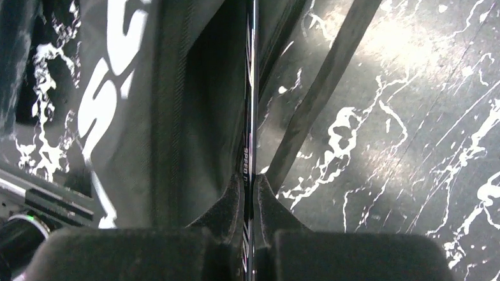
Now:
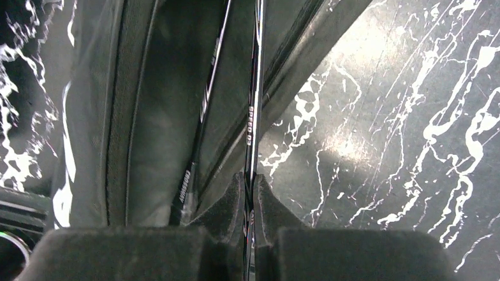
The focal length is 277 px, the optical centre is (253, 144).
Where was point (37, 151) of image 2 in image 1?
[67, 147]
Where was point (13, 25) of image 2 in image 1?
[58, 26]
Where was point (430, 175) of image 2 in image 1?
[479, 240]
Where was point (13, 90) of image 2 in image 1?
[51, 87]
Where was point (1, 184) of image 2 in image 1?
[34, 172]
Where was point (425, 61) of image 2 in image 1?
[494, 110]
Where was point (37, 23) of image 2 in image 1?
[78, 25]
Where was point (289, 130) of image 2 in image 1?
[318, 165]
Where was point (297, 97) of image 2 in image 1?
[331, 131]
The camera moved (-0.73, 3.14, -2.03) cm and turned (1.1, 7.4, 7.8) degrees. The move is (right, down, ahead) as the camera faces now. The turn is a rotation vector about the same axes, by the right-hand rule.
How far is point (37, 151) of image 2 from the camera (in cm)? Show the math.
Match in image 1: (67, 147)
Lens distortion: small
With the camera's turn undone = (67, 147) rotated by (-1.1, -7.4, -7.8) degrees = (12, 183)
Parallax in y = 183 − 151 = 32 px
Pixels from centre = 183 − 144 = 39 px
Depth = (focal length × move down − pixels from centre × move ahead) ÷ parallax = (277 × 3.14 − 39 × (-2.03)) ÷ 32 = (869.78 − (-79.17)) ÷ 32 = 948.95 ÷ 32 = 29.7 cm
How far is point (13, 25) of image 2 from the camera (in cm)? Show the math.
Match in image 1: (58, 26)
Lens distortion: small
With the camera's turn undone = (58, 26) rotated by (-1.1, -7.4, -7.8) degrees = (-16, 52)
Parallax in x = -16 − 13 = -29 px
Pixels from centre = -16 − 253 = -269 px
Depth = (focal length × move right − pixels from centre × move ahead) ÷ parallax = (277 × (-0.73) − (-269) × (-2.03)) ÷ (-29) = (-202.21 − 546.07) ÷ (-29) = -748.28 ÷ (-29) = 25.8 cm
